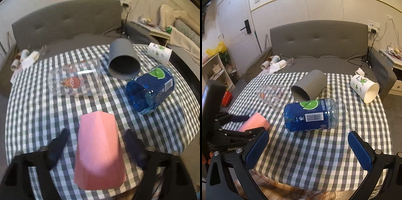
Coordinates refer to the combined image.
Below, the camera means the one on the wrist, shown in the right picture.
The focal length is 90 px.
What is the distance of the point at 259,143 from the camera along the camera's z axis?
0.08 meters

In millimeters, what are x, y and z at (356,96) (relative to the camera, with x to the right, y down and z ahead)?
(174, -13, 270)

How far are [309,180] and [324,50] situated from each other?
1.08 metres

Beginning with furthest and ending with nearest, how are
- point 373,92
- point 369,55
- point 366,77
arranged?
point 369,55 → point 366,77 → point 373,92

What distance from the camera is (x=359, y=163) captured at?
0.463ft

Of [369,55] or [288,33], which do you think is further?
[288,33]

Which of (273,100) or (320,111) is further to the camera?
(273,100)

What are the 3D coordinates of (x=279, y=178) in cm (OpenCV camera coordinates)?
(-5.4, 16.8, 14.8)

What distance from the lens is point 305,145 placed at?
0.20 meters

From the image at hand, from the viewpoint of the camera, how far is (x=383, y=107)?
0.717 ft

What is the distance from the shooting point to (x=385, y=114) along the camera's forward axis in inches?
7.91

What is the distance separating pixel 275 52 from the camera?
1.08 metres

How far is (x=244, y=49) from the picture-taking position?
1.25m

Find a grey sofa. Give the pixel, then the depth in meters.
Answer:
(318, 46), 0.917 meters

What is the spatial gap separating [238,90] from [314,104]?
172.2cm

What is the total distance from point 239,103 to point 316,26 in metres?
1.00

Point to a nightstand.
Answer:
(401, 73)

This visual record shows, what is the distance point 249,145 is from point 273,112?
21.2 centimetres

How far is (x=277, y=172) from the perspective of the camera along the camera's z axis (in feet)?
0.52
